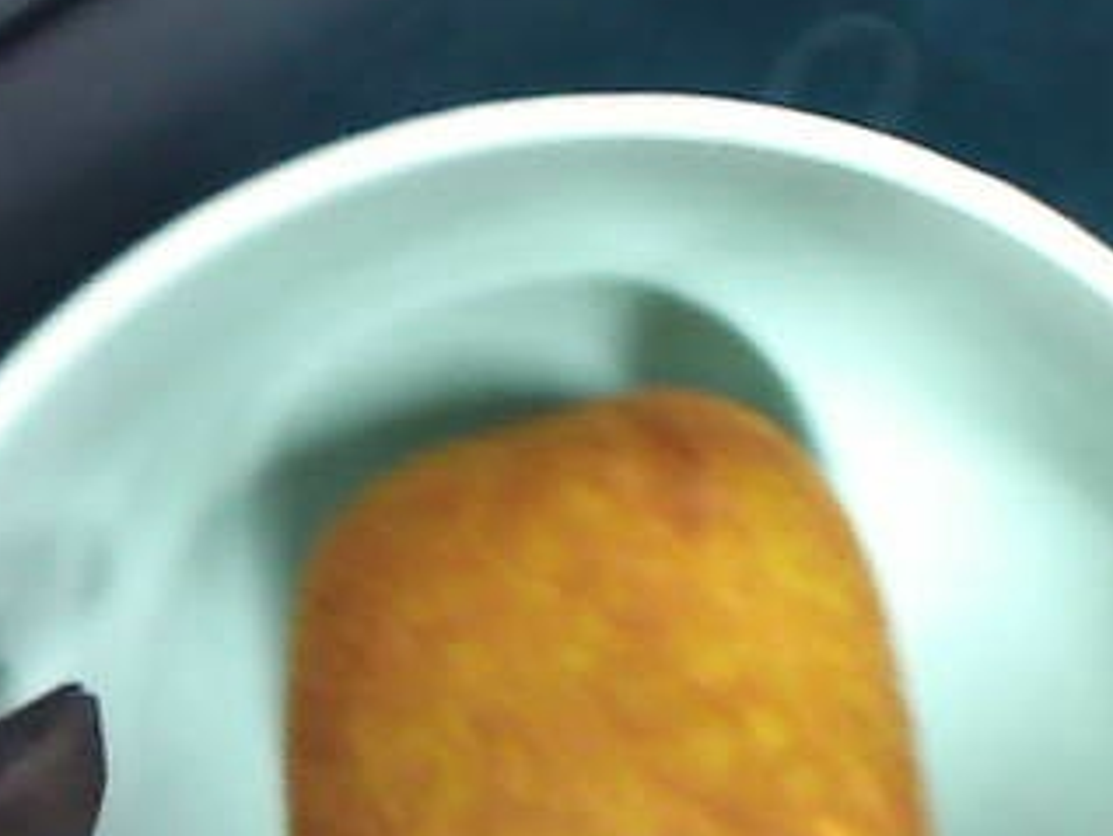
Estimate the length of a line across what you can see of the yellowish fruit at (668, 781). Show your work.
True size: about 5.4 cm
Edge pixels: (288, 781), (918, 781)
Size in the image = 918 - 288 = 630 px
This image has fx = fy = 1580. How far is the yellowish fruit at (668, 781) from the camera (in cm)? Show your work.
Depth = focal length * true size / size in the image = 1580 * 5.4 / 630 = 13.5 cm
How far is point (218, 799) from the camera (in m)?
0.167
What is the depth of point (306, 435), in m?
0.166
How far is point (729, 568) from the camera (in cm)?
13.2
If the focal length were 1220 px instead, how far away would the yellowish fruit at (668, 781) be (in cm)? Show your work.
Depth = focal length * true size / size in the image = 1220 * 5.4 / 630 = 10.5 cm
